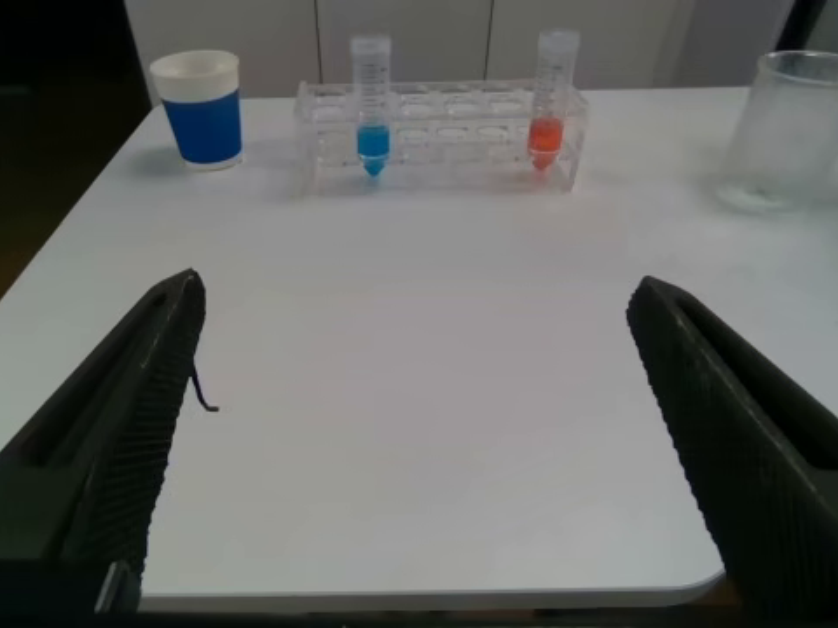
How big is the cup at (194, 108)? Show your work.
Real span ≈ 10.7 cm
Opposite edges: (193, 51), (196, 168)
Span in pixels = √((196 − 193)² + (168 − 51)²) = 117 px
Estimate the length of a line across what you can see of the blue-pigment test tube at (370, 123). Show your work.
Real span ≈ 10.9 cm
Opposite edges: (370, 35), (370, 175)
Span in pixels = 175 − 35 = 140 px
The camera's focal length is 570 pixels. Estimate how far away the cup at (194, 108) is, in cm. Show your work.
Distance = focal length × real span / span in pixels = 570 × 10.7 / 117 = 52.1 cm
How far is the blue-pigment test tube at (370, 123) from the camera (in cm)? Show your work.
Distance = focal length × real span / span in pixels = 570 × 10.9 / 140 = 44.4 cm
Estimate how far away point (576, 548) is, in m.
0.252
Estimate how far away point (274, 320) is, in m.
0.373
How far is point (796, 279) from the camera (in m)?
0.390
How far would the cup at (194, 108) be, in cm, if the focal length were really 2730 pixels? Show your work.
Distance = focal length × real span / span in pixels = 2730 × 10.7 / 117 = 249.7 cm
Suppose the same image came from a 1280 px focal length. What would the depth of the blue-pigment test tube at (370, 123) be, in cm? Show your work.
Distance = focal length × real span / span in pixels = 1280 × 10.9 / 140 = 99.7 cm
